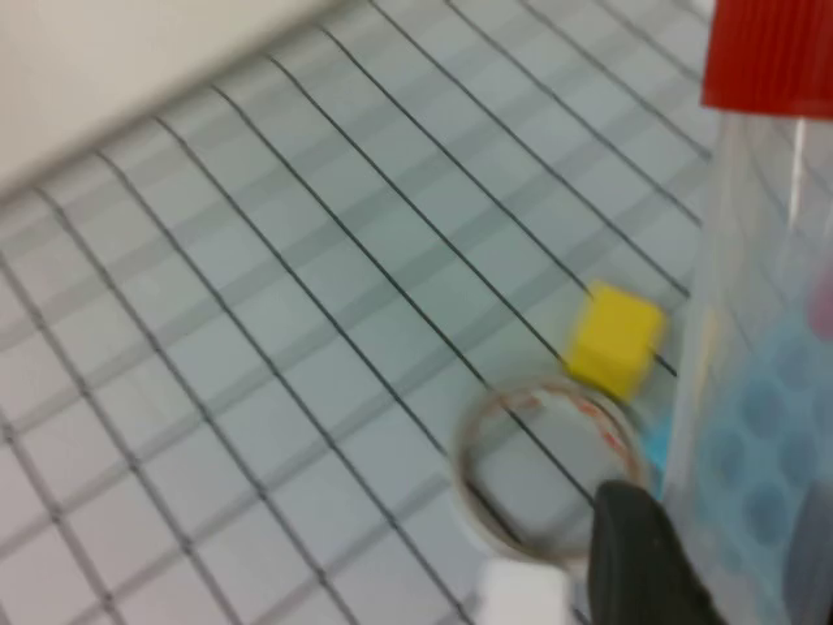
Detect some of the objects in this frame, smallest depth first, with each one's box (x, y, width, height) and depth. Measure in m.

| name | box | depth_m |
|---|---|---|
| white plastic object | [476, 559, 99, 66] | 0.329 |
| blue object | [642, 414, 30, 85] | 0.378 |
| yellow cube | [565, 281, 100, 119] | 0.380 |
| beige tape roll | [450, 376, 199, 198] | 0.384 |

